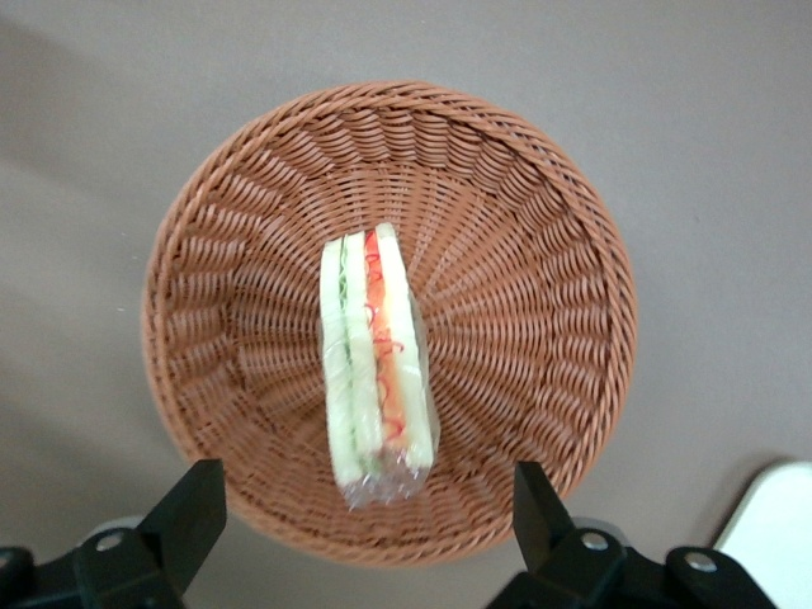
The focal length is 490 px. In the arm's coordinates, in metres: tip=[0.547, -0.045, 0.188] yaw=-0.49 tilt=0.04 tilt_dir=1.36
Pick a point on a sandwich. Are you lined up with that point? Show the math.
Sandwich: pixel (376, 362)
Going straight down, the gripper lands at: (384, 403)
Error right in the picture ≈ -0.004 m
Error up in the picture ≈ 0.017 m
Picture right, in the arm's axes = (cos(yaw), sin(yaw)) = (cos(-0.49), sin(-0.49)) = (0.882, -0.471)
Picture up, in the arm's axes = (-sin(yaw), cos(yaw)) = (0.471, 0.882)
Move = error right × picture right + error up × picture up = -0.004 × (0.882, -0.471) + 0.017 × (0.471, 0.882) = (0.004, 0.017) m
Target = tip + move = (0.547, -0.045) + (0.004, 0.017) = (0.551, -0.028) m
Length of the move = √(0.004² + 0.017²) = 0.017 m
Lined up (within 0.02 m)? 0.017 < 0.02, so yes
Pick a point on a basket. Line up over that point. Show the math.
Basket: pixel (495, 317)
Going straight down, the gripper lands at: (384, 403)
Error right in the picture ≈ 0.069 m
Error up in the picture ≈ 0.026 m
Picture right, in the arm's axes = (cos(yaw), sin(yaw)) = (cos(-0.49), sin(-0.49)) = (0.882, -0.471)
Picture up, in the arm's axes = (-sin(yaw), cos(yaw)) = (0.471, 0.882)
Move = error right × picture right + error up × picture up = 0.069 × (0.882, -0.471) + 0.026 × (0.471, 0.882) = (0.073, -0.010) m
Target = tip + move = (0.547, -0.045) + (0.073, -0.010) = (0.620, -0.055) m
Length of the move = √(0.073² + (-0.010)²) = 0.074 m
Lined up to begin with (within 0.02 m)? 0.074 ≥ 0.02, so no
